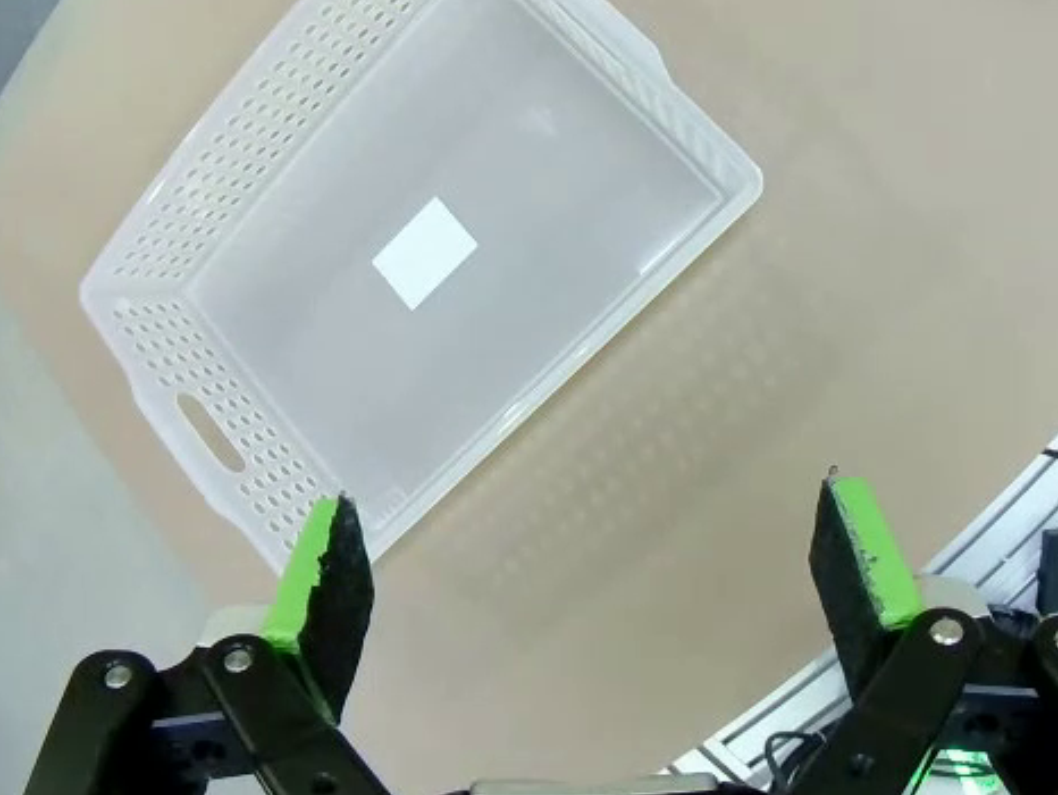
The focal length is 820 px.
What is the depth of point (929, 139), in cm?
36.7
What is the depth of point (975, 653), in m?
0.088
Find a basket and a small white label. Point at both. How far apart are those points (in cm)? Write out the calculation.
Basket: at (185, 348), depth ≈ 42.7 cm
Small white label: at (427, 250), depth ≈ 42.4 cm
Offset across the image ≈ 15.1 cm
Depth offset = 42.7 − 42.4 = 0.3 cm
Total distance = √(offset across the image² + depth offset²) = √(15.1² + 0.3²) = 15.1 cm
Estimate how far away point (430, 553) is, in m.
0.431
